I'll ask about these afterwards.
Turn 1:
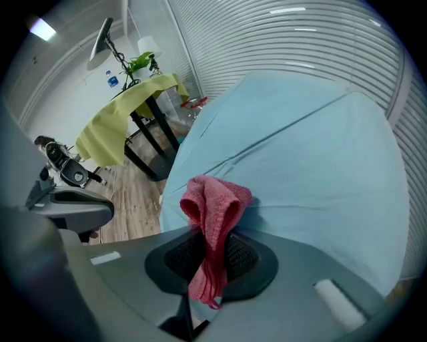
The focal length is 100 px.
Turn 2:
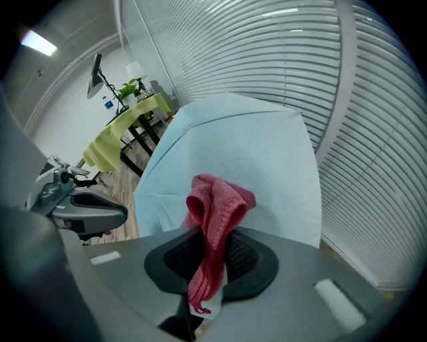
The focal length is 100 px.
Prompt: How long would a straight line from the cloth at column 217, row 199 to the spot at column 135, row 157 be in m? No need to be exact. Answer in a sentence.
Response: distance from the cloth at column 217, row 199 to the spot at column 135, row 157 is roughly 2.52 m

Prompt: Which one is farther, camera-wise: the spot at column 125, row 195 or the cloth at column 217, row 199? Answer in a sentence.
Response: Comparing how far the spot at column 125, row 195 and the cloth at column 217, row 199 are from the camera, the farther is the spot at column 125, row 195.

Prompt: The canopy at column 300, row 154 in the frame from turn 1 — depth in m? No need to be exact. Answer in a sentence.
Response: The range from the camera to the canopy at column 300, row 154 in the frame from turn 1 is 0.09 m.

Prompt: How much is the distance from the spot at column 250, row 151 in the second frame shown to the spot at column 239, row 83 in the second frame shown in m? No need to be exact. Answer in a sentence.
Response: The spot at column 239, row 83 in the second frame shown lies at a distance from the spot at column 250, row 151 in the second frame shown of about 0.42 m.

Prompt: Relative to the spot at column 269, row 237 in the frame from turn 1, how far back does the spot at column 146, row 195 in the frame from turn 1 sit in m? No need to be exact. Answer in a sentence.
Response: The front-to-back separation from the spot at column 269, row 237 in the frame from turn 1 back to the spot at column 146, row 195 in the frame from turn 1 is 0.89 m.

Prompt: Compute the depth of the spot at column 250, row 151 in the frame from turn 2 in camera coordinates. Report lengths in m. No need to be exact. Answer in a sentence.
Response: In camera coordinates, the spot at column 250, row 151 in the frame from turn 2 has a depth of 0.14 m.

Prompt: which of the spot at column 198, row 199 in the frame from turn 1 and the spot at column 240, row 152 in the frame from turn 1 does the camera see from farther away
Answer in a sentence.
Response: Comparing how far the spot at column 198, row 199 in the frame from turn 1 and the spot at column 240, row 152 in the frame from turn 1 are from the camera, the farther is the spot at column 240, row 152 in the frame from turn 1.

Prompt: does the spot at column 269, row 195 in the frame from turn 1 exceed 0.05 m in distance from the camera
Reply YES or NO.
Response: YES

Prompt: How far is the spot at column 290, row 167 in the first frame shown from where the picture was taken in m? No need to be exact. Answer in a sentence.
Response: The camera is separated from the spot at column 290, row 167 in the first frame shown by 0.09 m.

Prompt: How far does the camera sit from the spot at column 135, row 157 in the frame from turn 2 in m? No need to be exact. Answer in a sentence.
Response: The depth at the spot at column 135, row 157 in the frame from turn 2 is 1.89 m.

